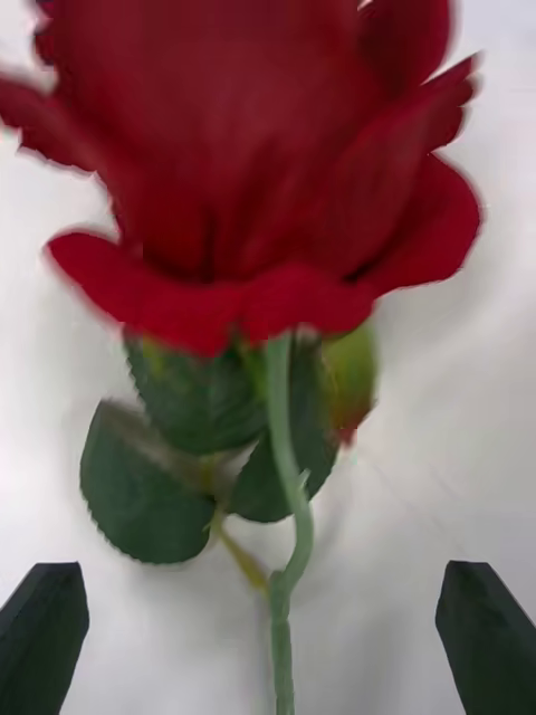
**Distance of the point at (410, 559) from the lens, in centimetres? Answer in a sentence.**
It's roughly 13.3 cm from the lens.

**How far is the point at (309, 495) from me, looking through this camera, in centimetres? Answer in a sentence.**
The depth is 12.3 cm.

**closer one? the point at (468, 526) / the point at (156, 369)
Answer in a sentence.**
The point at (156, 369) is in front.

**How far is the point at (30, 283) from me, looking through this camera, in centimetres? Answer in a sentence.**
I'd estimate 13.1 cm.

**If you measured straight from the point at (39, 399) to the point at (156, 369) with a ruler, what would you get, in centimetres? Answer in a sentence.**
That's roughly 5.4 cm.

